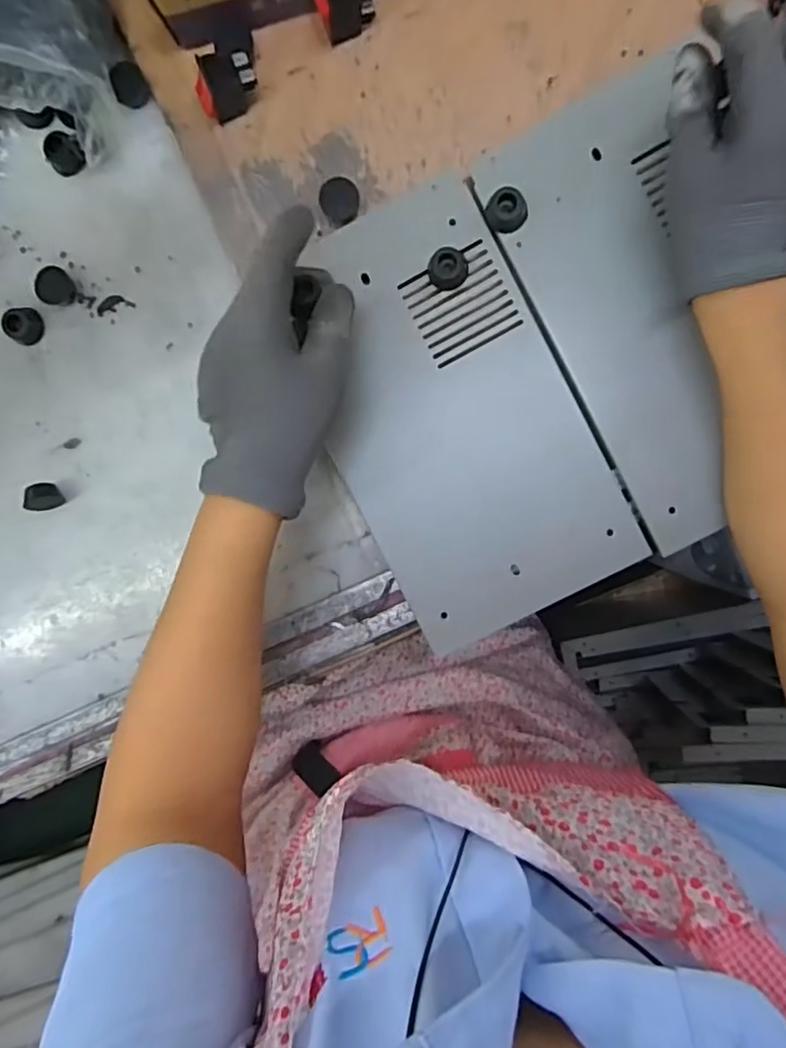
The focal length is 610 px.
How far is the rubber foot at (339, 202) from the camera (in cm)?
39.0
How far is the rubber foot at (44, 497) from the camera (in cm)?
42.2
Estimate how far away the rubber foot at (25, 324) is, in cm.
41.3
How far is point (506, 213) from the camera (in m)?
0.36
